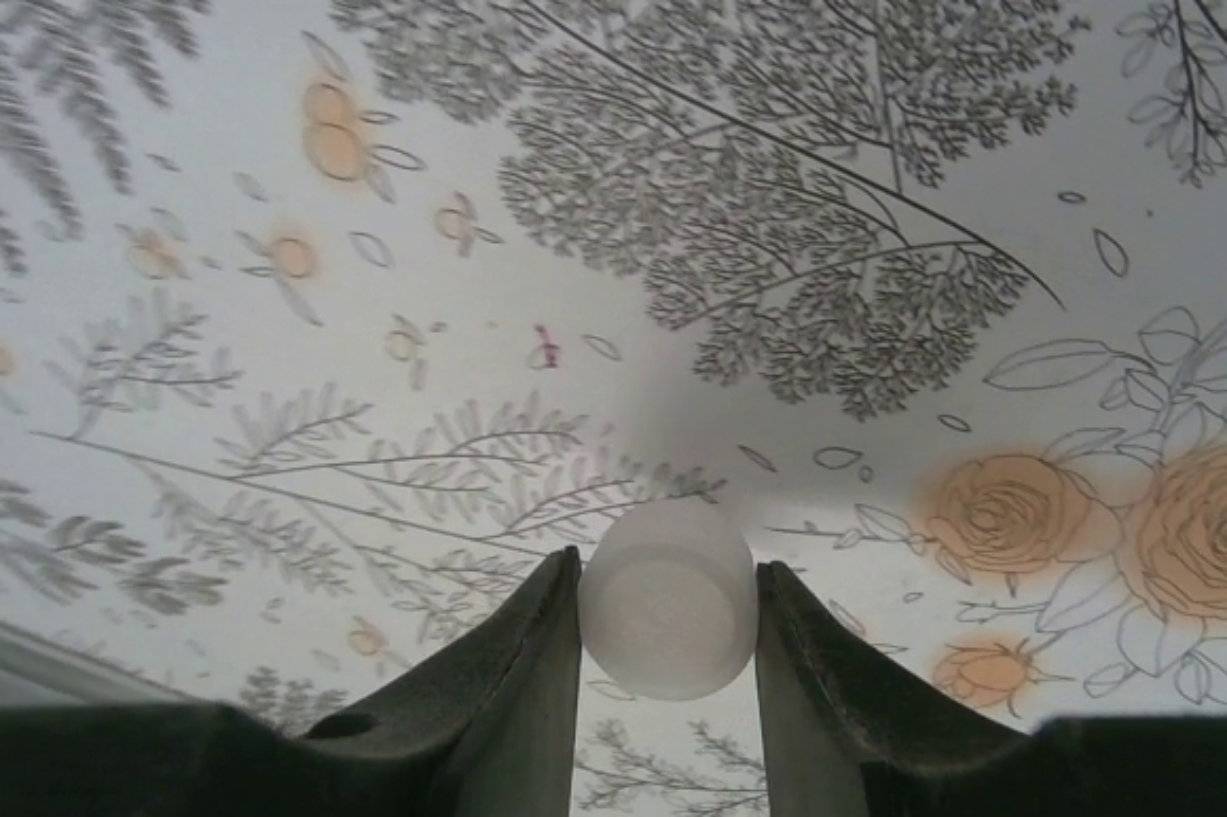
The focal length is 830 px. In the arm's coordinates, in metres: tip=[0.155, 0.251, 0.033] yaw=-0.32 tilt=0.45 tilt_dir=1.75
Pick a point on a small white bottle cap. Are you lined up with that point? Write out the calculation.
Small white bottle cap: pixel (667, 597)
Spot straight below the gripper: (671, 573)
Error right in the image ~ 0.003 m
Error up in the image ~ 0.004 m
Image right, in the arm's axes = (cos(yaw), sin(yaw)) = (cos(-0.32), sin(-0.32)) = (0.949, -0.315)
Image up, in the arm's axes = (-sin(yaw), cos(yaw)) = (0.315, 0.949)
Move = error right * image right + error up * image up = 0.003 * (0.949, -0.315) + 0.004 * (0.315, 0.949) = (0.004, 0.003) m
Goal = tip + move = (0.155, 0.251) + (0.004, 0.003) = (0.159, 0.254) m
Length of the move = sqrt(0.004**2 + 0.003**2) = 0.005 m
Lined up (within 0.02 m)? 0.005 < 0.02, so yes
